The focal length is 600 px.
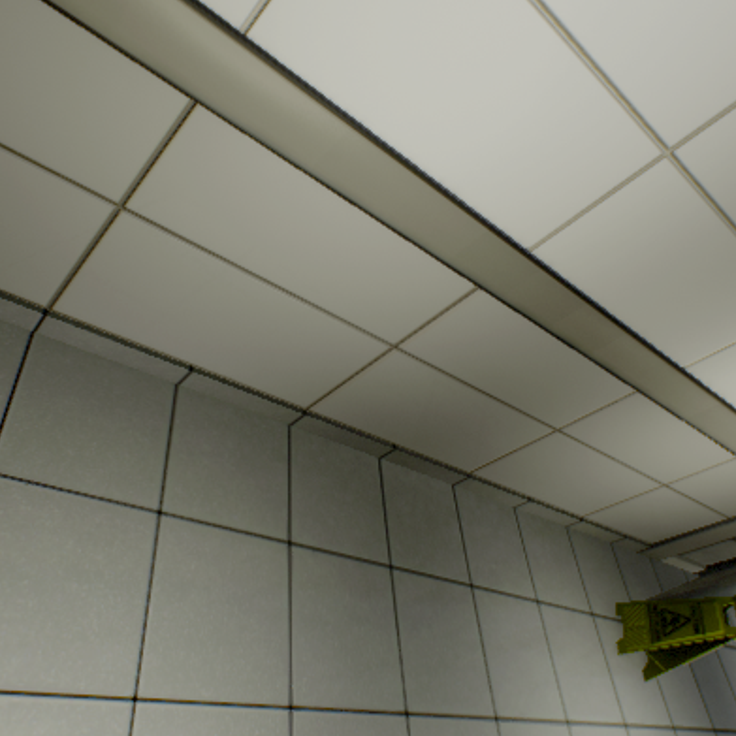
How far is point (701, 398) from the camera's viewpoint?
8.13ft

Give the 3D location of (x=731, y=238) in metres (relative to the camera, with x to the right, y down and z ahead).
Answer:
(1.07, -0.39, 1.82)

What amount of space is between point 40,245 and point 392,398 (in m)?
1.34

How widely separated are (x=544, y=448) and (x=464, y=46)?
1986mm

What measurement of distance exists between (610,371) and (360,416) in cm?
97

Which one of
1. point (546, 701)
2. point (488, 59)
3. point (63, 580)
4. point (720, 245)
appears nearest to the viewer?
point (488, 59)

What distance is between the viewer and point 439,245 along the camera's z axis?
1.67 metres

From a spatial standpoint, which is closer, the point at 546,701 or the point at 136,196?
the point at 136,196

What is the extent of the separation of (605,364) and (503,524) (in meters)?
1.26

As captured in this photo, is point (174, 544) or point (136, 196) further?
point (174, 544)

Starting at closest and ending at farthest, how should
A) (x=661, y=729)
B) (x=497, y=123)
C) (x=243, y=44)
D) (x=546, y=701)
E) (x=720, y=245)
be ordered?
(x=243, y=44) < (x=497, y=123) < (x=720, y=245) < (x=546, y=701) < (x=661, y=729)

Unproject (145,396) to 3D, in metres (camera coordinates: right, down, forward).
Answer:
(-0.76, 0.09, 2.03)

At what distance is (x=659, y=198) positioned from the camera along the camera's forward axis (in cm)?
167

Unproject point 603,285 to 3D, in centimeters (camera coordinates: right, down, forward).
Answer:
(74, -27, 194)

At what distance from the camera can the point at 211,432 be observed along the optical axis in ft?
7.05

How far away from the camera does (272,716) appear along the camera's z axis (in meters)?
1.82

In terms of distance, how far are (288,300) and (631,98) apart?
1.07 metres

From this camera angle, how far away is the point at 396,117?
4.55 ft

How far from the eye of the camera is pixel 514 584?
2.98m

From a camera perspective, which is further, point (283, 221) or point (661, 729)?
point (661, 729)

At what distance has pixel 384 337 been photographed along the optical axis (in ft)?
6.77

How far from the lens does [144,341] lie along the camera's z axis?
1.97 meters

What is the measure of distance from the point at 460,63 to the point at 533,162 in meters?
0.35
